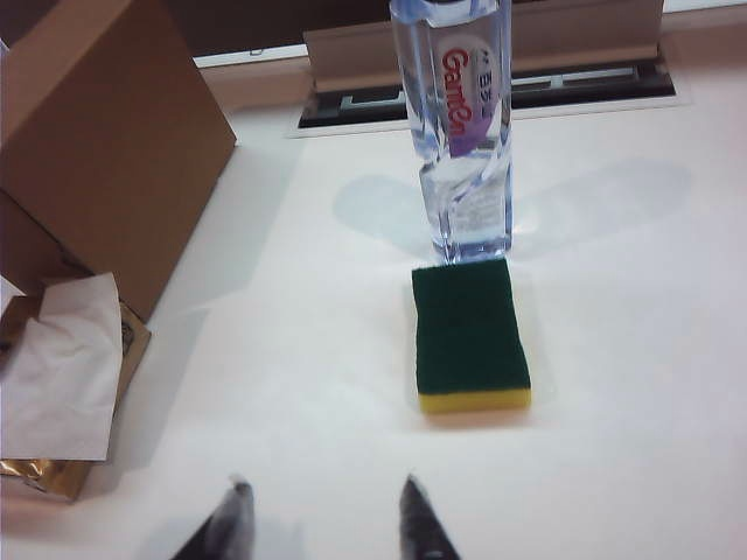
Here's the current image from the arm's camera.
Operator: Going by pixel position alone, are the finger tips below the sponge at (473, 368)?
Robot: yes
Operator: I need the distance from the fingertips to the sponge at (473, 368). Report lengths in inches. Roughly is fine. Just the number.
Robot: 10
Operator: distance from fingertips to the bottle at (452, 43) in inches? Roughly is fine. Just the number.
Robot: 9
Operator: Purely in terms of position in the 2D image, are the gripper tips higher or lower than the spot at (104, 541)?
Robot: higher
